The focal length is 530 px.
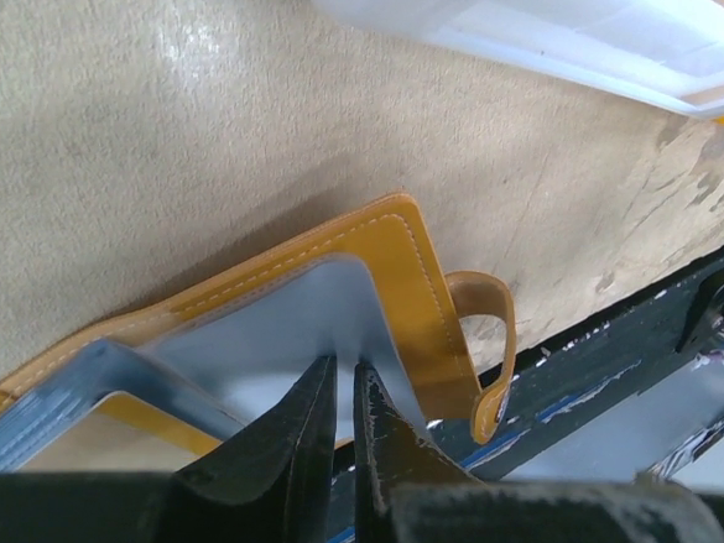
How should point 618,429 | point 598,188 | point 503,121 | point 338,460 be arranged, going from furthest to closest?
point 618,429, point 338,460, point 598,188, point 503,121

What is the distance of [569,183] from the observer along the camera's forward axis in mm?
186

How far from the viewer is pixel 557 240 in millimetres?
206

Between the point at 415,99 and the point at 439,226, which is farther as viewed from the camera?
the point at 439,226

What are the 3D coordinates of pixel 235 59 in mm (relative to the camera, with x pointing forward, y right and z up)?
(102, -24, 40)

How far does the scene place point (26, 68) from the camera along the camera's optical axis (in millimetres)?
86

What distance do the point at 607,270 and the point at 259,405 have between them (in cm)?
17.9

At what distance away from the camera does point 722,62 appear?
11.1 centimetres

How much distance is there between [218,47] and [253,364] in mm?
74

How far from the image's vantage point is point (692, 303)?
331 mm

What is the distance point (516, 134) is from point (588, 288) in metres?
0.123

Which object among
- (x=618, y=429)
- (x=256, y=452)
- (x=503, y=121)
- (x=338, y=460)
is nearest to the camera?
(x=256, y=452)

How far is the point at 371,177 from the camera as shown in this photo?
13.8cm

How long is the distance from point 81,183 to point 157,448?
7.2 cm

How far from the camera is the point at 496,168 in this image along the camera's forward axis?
161 millimetres

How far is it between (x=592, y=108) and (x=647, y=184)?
0.069m

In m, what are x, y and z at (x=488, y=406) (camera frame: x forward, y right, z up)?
(0.171, 0.041, -0.044)

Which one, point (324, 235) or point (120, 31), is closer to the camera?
point (120, 31)

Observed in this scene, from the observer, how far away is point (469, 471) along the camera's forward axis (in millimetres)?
295

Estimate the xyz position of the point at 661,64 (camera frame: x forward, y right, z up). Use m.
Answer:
(0.108, 0.061, 0.042)

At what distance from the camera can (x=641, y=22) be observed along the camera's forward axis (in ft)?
0.302

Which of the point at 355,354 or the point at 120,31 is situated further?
the point at 355,354
